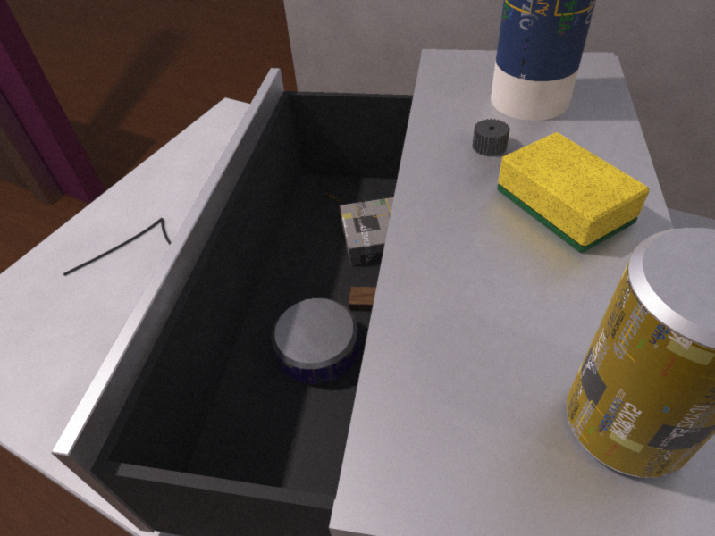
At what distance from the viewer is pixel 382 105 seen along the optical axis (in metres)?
0.65

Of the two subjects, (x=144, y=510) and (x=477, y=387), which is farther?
(x=144, y=510)

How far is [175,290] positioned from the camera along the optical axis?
0.44 m

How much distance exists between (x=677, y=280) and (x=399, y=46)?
0.85 metres

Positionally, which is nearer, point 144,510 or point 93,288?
point 144,510

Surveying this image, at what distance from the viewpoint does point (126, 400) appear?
1.245 ft

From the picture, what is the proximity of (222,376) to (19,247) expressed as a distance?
156.6 cm

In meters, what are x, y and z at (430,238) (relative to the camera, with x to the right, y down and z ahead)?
(0.056, -0.022, 0.407)

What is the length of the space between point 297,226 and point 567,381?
1.397 feet

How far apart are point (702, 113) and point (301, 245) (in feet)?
2.08

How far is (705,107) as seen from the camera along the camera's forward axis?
789 mm

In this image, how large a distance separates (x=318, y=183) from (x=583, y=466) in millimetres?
527

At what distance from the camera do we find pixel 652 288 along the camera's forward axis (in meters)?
0.21

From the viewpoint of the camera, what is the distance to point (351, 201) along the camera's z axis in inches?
27.53

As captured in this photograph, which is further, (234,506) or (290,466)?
(290,466)

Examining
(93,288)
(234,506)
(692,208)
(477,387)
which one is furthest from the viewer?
(692,208)

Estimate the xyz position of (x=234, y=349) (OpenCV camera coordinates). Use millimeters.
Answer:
(-127, 85, 551)

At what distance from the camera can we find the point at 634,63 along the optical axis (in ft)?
2.61

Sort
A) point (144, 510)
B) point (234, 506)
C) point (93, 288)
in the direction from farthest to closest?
point (93, 288) → point (144, 510) → point (234, 506)

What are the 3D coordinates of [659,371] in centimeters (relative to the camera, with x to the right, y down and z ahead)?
(12.2, 4.2, 21.6)

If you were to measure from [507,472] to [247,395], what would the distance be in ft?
0.97

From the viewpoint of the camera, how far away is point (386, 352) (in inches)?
13.39

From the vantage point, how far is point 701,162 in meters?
0.84
